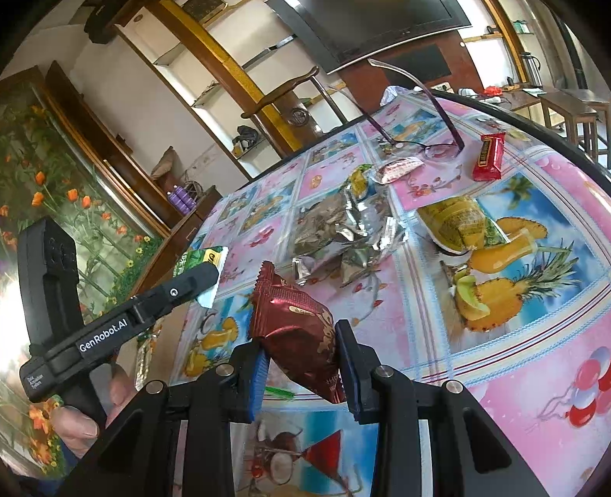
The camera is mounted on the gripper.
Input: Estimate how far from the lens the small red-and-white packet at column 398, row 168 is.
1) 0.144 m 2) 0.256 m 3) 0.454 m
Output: 2)
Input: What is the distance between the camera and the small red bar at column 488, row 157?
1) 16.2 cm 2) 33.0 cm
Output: 1)
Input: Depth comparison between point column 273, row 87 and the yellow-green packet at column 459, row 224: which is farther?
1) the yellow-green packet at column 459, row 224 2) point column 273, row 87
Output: 2)
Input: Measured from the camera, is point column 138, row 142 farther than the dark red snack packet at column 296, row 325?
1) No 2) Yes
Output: 2)
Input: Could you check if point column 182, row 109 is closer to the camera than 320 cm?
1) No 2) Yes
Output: 2)
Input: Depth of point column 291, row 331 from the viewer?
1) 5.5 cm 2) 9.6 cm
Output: 2)
